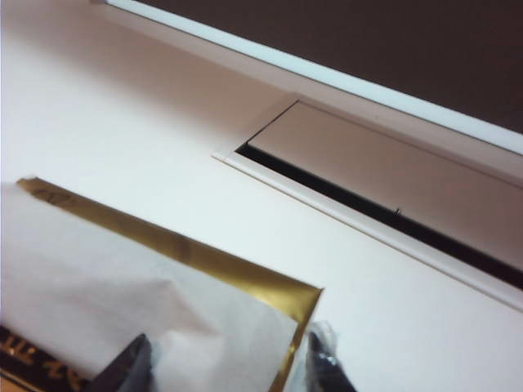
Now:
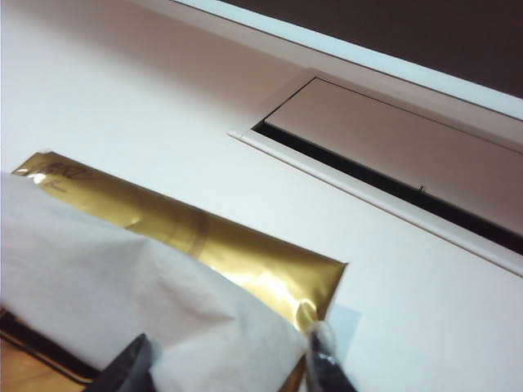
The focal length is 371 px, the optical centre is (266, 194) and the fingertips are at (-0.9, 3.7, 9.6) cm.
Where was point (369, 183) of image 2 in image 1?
[344, 203]
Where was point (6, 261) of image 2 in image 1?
out of view
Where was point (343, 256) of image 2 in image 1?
[320, 278]
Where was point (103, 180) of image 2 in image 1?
[86, 206]
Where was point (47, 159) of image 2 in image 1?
[32, 186]
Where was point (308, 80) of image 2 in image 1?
[290, 104]
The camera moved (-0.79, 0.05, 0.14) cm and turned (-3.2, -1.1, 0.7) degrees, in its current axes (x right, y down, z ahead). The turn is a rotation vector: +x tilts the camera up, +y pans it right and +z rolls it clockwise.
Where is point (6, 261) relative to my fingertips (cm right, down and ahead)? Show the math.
In image 1: out of view, so can't triangulate
Estimated depth ≈ 12.8 cm
Right of the camera = (x - centre x) · depth / focal length = (6 - 266) · 12.8 / 371 = -9.0 cm
Down from the camera = (y - centre y) · depth / focal length = (261 - 194) · 12.8 / 371 = 2.3 cm
Offset = (right, down, depth) - fingertips = (-9.0, 2.3, 12.8) - (-0.9, 3.7, 9.6) = (-8.1, -1.4, 3.2) cm
Between the fingers? no
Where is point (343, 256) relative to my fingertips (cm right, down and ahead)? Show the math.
In image 1: (320, 278)
Lens distortion: small
Corrected for the turn = (320, 278) rotated by (3.2, 1.1, -0.7) degrees = (328, 256)
Parallax in x = 328 - 343 = -15 px
Pixels from centre = 328 - 266 = 62 px
Depth = (focal length · move right - pixels from centre · move ahead) / parallax = (371 · (-0.79) - 62 · 0.14) / (-15) = (-293.09 - 8.68) / (-15) = -301.77 / (-15) = 20.1 cm
Right of the camera = (x - centre x) · depth / focal length = (343 - 266) · 20.1 / 371 = 4.2 cm
Down from the camera = (y - centre y) · depth / focal length = (256 - 194) · 20.1 / 371 = 3.4 cm
Offset = (right, down, depth) - fingertips = (4.2, 3.4, 20.1) - (-0.9, 3.7, 9.6) = (5.1, -0.3, 10.5) cm
Between the fingers? no
